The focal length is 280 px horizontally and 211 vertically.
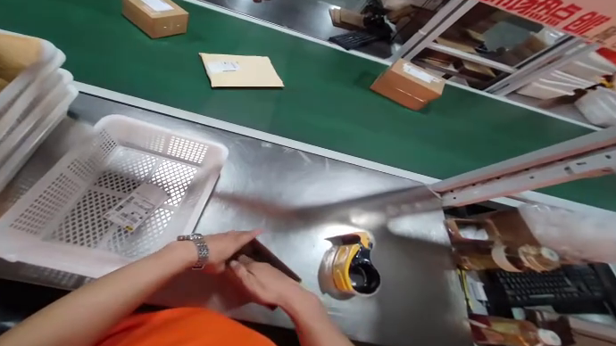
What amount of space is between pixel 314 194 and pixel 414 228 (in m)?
0.348

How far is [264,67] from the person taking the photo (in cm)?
101.5

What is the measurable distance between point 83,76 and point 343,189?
1055mm

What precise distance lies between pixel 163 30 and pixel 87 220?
90.1cm

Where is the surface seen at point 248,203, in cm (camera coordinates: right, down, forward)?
(-16.4, 10.6, 76.5)

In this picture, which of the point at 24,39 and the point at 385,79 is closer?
the point at 24,39

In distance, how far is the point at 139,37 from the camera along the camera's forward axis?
2.993 feet

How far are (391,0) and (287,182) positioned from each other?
181.8cm

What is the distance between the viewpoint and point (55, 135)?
0.621 m

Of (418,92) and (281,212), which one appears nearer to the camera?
(281,212)

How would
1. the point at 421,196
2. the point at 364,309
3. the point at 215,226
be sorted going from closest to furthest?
the point at 215,226
the point at 364,309
the point at 421,196

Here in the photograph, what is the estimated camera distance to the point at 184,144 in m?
0.686

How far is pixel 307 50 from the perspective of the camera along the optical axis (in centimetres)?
125.5

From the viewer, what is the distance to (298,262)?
0.753m

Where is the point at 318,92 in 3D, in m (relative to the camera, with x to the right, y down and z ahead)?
(0.042, -0.438, 1.138)

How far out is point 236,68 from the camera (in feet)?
3.088

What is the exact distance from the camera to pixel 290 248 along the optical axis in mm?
768

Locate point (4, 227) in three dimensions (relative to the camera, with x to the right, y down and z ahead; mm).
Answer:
(-529, 133, 425)

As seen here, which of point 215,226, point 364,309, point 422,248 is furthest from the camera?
point 422,248

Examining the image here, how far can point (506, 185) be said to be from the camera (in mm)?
953

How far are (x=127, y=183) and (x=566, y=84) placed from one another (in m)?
2.531

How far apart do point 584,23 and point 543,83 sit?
6.111 feet

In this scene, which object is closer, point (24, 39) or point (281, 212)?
point (24, 39)
